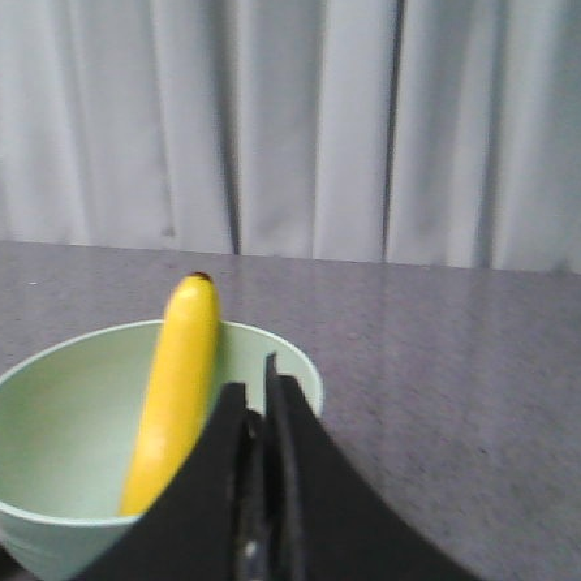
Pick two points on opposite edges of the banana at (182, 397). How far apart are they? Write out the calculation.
Actual span ≈ 3.8 cm
Edge pixels: (147, 390), (206, 403)
Span in pixels = √((206 − 147)² + (403 − 390)²) = 60 px
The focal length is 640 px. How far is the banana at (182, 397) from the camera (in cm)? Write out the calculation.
Depth = focal length × actual span / span in pixels = 640 × 3.8 / 60 = 40.5 cm
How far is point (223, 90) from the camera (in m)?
0.801
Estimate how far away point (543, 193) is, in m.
0.718
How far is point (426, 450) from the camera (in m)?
0.461
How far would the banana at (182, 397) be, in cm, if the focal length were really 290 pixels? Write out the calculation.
Depth = focal length × actual span / span in pixels = 290 × 3.8 / 60 = 18.4 cm
